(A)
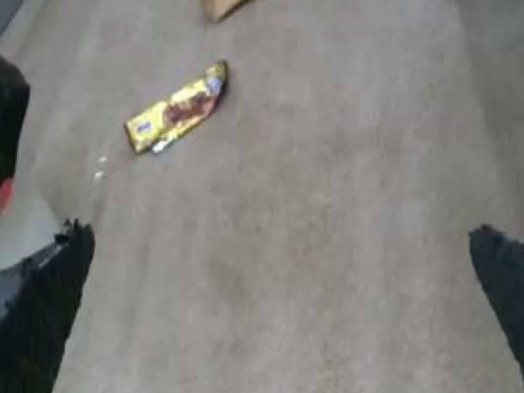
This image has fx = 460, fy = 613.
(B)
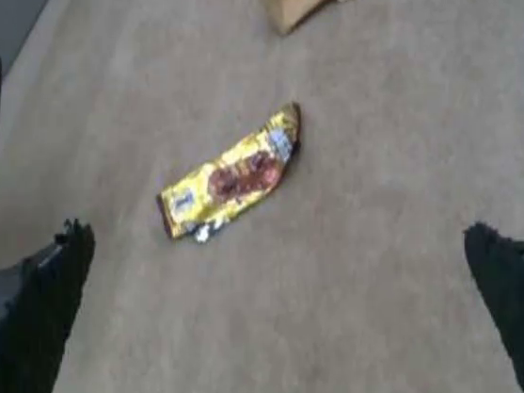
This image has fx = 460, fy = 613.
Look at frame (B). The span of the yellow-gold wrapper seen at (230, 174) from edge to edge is 7.2 cm.
